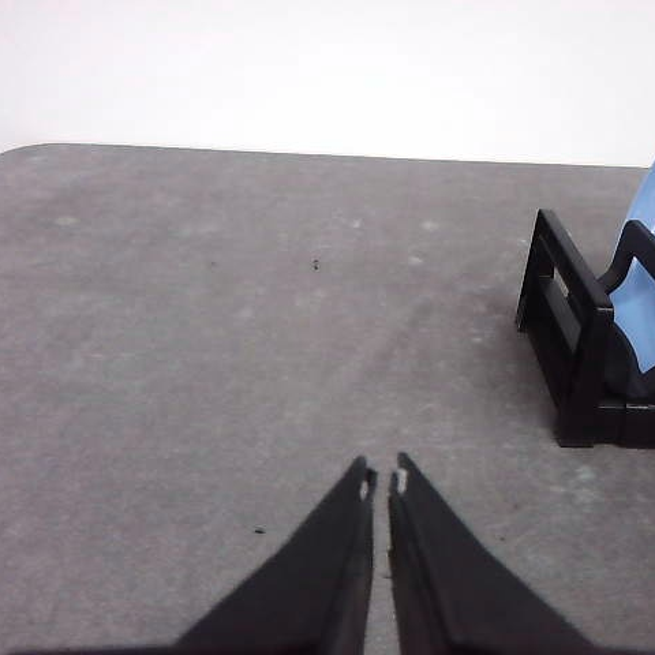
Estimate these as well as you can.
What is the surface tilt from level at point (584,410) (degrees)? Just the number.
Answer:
85
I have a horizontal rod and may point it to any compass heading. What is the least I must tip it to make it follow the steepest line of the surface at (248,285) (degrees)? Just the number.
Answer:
0
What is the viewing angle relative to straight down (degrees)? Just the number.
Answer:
58
